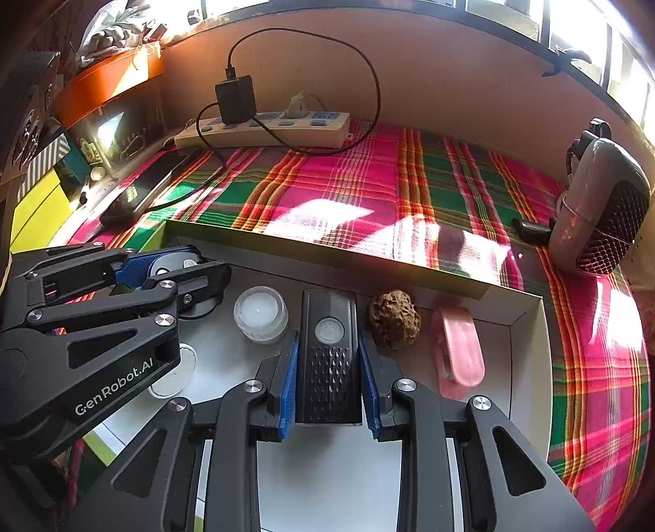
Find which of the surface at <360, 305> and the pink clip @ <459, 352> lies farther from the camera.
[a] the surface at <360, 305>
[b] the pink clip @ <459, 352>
[a] the surface at <360, 305>
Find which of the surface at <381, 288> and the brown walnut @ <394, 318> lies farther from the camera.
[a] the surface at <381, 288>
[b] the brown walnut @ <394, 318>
[a] the surface at <381, 288>
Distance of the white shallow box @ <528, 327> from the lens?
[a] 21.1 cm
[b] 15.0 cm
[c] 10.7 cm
[c] 10.7 cm
